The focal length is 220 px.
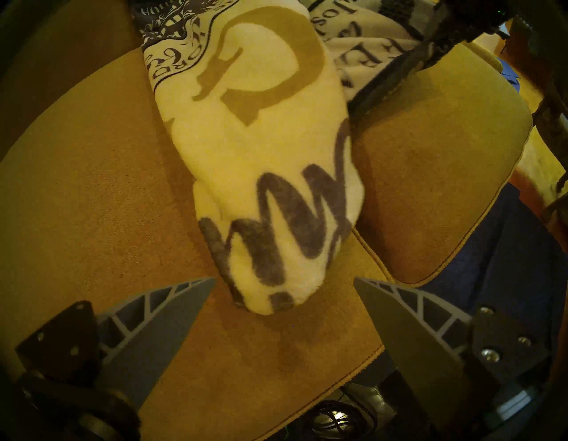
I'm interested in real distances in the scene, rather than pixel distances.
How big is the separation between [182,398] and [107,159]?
10.45 inches

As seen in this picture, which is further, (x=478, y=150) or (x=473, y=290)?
(x=473, y=290)

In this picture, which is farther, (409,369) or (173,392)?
(173,392)

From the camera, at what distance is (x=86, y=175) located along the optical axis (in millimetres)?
220

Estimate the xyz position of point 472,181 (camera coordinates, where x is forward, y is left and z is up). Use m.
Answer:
(0.239, -0.238, 0.050)

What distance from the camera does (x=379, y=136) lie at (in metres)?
0.246

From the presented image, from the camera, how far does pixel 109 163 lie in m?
0.226

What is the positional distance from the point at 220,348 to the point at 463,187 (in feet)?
1.031

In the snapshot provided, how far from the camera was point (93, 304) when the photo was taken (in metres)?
0.162

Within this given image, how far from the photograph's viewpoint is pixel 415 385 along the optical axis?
0.063 metres

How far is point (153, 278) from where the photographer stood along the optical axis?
17.3 centimetres

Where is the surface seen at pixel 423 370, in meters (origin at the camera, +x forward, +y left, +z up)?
(0.061, -0.046, -0.049)

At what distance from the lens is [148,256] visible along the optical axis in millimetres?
181

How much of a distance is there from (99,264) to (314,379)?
0.726 ft

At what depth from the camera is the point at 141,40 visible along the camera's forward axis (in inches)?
15.38

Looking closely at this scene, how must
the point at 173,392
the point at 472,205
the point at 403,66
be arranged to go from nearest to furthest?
the point at 173,392
the point at 403,66
the point at 472,205

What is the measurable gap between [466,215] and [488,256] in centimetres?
89.4

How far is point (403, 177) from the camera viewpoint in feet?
0.771

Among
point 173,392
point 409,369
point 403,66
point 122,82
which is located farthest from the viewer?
point 122,82

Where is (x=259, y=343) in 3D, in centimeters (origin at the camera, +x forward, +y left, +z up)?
(17.1, 2.0, -10.0)

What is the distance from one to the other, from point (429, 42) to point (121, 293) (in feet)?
1.377

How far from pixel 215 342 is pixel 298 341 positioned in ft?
0.227
